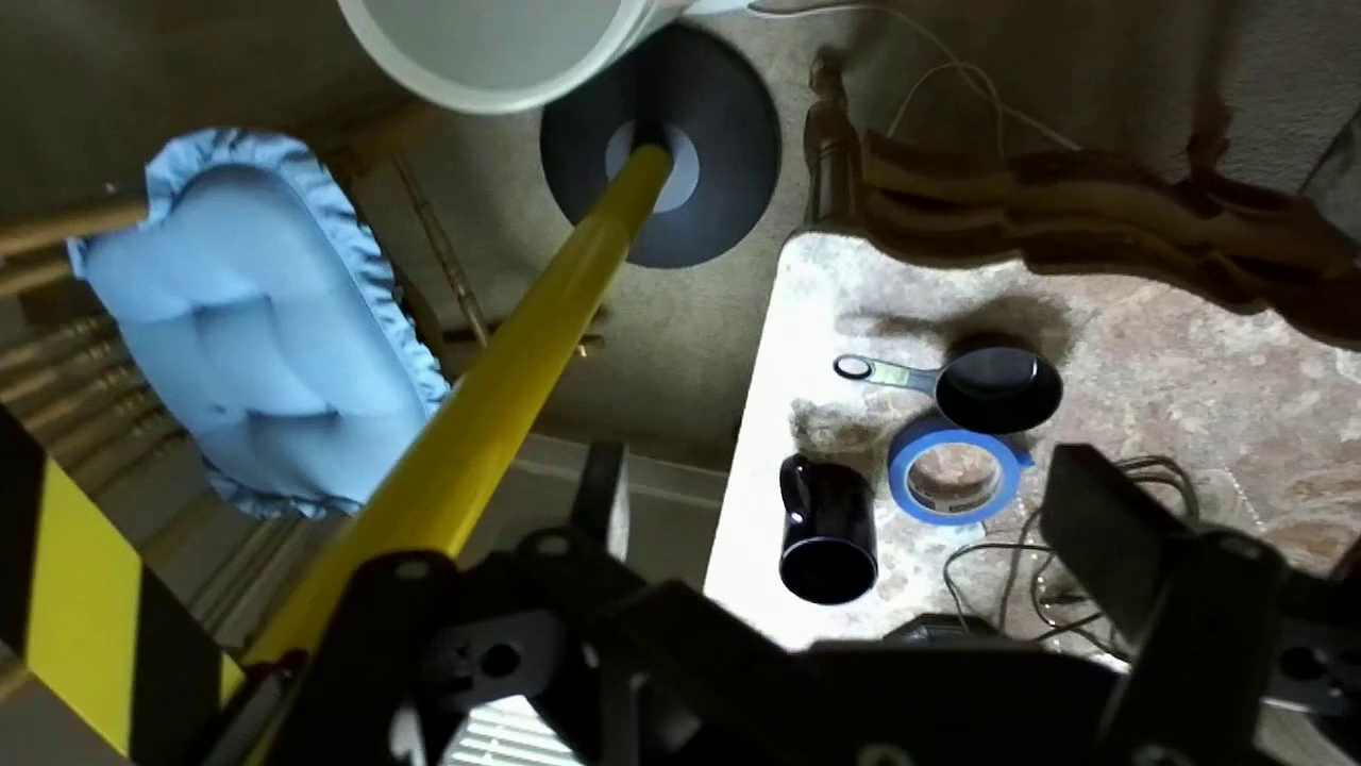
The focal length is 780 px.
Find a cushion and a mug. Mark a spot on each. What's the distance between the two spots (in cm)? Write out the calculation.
Cushion: pixel (266, 345), depth ~ 86.9 cm
Mug: pixel (832, 530), depth ~ 63.7 cm
Difference across the image ~ 60.9 cm
Depth difference = 86.9 - 63.7 = 23.2 cm
Straight-line distance = sqrt(difference across the image**2 + depth difference**2) = sqrt(60.9**2 + 23.2**2) = 65.2 cm
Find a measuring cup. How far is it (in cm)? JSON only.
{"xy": [996, 393], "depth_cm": 62.8}
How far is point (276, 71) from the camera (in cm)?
118.6
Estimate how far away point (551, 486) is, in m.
1.394
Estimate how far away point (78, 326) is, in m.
0.923
